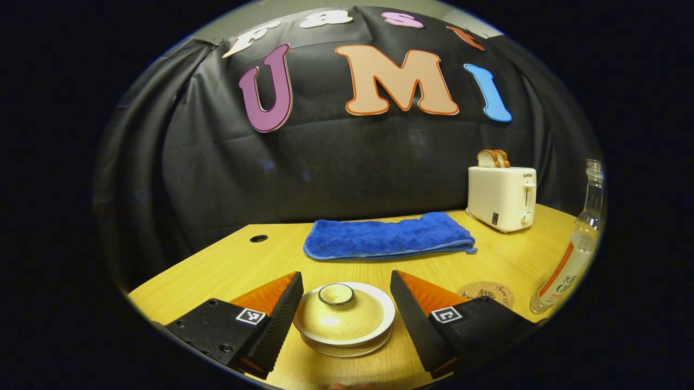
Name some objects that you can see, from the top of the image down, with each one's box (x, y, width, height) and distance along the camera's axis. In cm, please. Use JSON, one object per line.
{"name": "colorful letter cutout", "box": [239, 44, 54, 89], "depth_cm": 41.8}
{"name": "colorful letter cutout", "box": [335, 45, 124, 70], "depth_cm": 35.0}
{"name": "bread slice", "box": [477, 150, 26, 18], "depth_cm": 33.4}
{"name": "blue towel", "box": [304, 212, 173, 48], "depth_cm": 29.7}
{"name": "white lidded bowl", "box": [293, 282, 102, 65], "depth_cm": 10.3}

